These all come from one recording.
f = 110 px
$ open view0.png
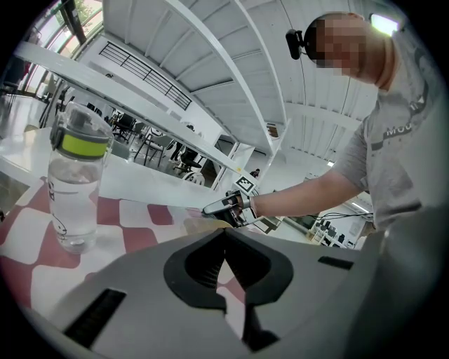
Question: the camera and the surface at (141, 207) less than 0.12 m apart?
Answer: No.

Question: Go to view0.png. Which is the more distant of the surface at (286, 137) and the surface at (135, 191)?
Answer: My answer is the surface at (286, 137).

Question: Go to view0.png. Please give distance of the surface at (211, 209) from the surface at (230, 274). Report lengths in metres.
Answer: About 0.174 m, straight-line.

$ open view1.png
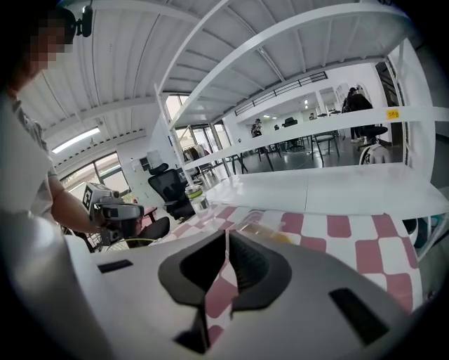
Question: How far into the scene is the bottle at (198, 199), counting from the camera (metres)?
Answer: Looks like 0.391 m.

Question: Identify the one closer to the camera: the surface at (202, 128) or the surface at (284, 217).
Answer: The surface at (284, 217).

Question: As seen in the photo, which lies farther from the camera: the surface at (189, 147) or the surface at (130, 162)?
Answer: The surface at (189, 147) is further.

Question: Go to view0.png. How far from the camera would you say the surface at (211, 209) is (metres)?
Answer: I'd estimate 0.299 m.

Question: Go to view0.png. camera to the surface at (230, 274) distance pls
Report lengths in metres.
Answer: The camera is 0.180 m from the surface at (230, 274).

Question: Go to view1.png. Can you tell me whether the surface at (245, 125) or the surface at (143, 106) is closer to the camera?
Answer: That's the surface at (143, 106).

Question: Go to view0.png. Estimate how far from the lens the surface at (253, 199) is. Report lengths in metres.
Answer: 0.342 m or so.

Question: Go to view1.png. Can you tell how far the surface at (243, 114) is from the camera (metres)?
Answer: Looks like 5.963 m.

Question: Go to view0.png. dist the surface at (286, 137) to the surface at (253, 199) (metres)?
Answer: ~3.413 m

